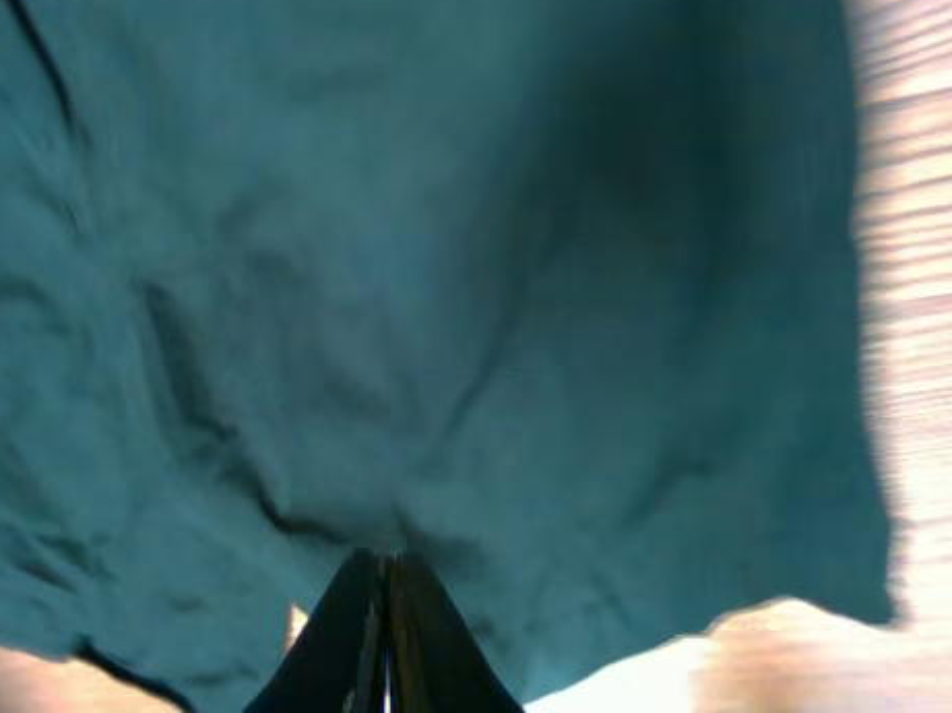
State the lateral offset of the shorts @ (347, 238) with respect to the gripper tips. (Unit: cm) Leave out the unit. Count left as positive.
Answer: 1.5
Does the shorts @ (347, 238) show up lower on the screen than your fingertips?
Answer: no
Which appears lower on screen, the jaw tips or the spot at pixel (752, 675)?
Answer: the spot at pixel (752, 675)
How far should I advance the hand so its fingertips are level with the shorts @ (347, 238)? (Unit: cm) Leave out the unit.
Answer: 17.8
